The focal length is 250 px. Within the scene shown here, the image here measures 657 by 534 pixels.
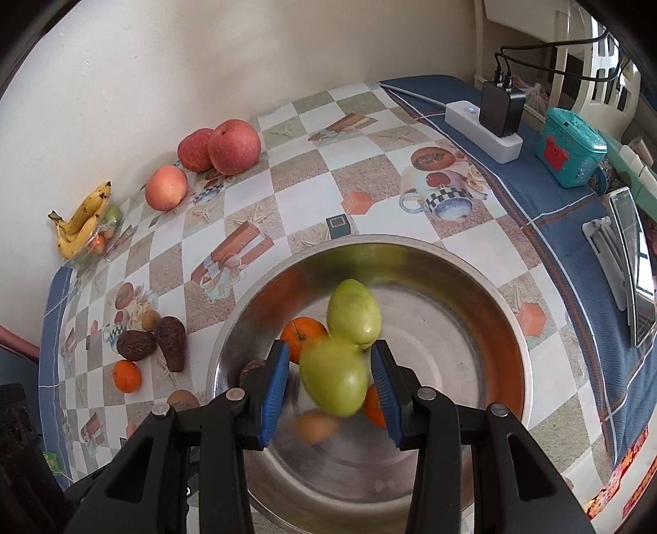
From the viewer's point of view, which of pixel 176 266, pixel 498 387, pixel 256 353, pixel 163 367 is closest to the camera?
pixel 498 387

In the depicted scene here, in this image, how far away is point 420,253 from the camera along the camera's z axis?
17.5 cm

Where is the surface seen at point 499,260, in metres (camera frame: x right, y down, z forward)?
(0.152, -0.019, 0.185)

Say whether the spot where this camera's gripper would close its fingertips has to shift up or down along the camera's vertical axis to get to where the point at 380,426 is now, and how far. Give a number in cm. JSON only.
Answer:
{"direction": "down", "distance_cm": 5.9}

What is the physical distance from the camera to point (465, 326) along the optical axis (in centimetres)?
16.7

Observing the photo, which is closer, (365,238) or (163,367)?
(365,238)

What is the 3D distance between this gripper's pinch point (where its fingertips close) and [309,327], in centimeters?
4.8

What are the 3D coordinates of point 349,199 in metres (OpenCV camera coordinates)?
(0.022, -0.083, 0.242)

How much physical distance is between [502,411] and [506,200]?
0.228 meters

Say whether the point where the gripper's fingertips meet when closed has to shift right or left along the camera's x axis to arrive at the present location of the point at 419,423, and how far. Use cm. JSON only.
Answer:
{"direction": "right", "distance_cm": 2.8}

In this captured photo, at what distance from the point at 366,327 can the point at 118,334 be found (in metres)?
0.334

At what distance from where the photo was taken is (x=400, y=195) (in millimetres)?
231

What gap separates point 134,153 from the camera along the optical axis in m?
0.343

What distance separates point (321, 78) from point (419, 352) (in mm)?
465

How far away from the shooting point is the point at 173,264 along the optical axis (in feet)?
0.880

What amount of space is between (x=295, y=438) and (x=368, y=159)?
0.279 meters

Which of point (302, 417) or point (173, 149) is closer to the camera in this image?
point (302, 417)

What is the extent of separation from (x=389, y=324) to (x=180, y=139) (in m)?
0.489

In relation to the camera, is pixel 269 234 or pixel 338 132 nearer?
pixel 269 234

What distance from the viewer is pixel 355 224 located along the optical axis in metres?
0.232

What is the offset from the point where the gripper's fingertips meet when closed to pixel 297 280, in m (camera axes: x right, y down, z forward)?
(-0.025, -0.038, 0.070)

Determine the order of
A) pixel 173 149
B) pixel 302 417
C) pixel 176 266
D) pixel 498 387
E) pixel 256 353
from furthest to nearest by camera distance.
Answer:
pixel 173 149
pixel 176 266
pixel 256 353
pixel 302 417
pixel 498 387

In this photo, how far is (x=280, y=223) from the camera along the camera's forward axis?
248 mm

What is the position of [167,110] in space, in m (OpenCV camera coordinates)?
(-0.290, -0.312, 0.308)

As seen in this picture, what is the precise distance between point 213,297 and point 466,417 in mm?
237

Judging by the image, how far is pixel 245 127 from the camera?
0.274 meters

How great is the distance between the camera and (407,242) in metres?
0.179
